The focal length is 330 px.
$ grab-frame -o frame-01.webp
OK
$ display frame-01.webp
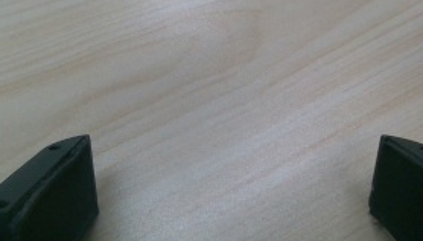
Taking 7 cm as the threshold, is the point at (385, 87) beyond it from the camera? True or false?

True.

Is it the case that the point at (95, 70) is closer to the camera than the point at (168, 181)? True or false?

False.

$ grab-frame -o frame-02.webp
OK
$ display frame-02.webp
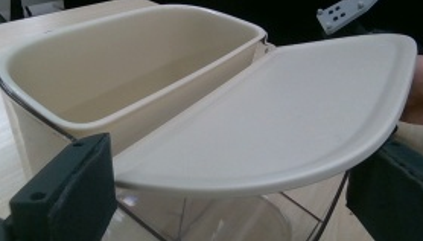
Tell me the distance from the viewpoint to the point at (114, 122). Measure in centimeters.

About 10.9 cm.

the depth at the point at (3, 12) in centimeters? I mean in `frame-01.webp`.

About 13.9 cm.

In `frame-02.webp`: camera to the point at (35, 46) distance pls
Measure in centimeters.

About 15.9 cm.

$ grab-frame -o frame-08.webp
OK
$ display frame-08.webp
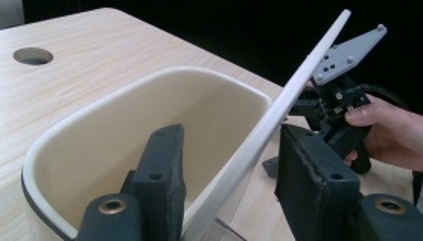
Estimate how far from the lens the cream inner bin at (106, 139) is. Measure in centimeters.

About 18.2 cm.

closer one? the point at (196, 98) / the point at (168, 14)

The point at (196, 98).

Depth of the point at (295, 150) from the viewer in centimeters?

About 9.2 cm.

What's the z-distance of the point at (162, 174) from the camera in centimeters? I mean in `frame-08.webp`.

About 7.8 cm.

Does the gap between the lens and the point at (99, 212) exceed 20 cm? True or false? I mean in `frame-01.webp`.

False.

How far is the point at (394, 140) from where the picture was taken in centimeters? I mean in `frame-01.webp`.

About 8.2 cm.

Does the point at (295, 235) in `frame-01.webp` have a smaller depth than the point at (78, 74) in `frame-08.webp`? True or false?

True.

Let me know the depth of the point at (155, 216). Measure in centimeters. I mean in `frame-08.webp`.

About 7.5 cm.

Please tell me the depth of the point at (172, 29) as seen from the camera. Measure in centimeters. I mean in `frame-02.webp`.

About 23.7 cm.

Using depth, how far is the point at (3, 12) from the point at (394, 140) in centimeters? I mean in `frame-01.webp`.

About 15.4 cm.

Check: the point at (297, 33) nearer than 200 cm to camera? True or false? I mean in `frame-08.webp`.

True.

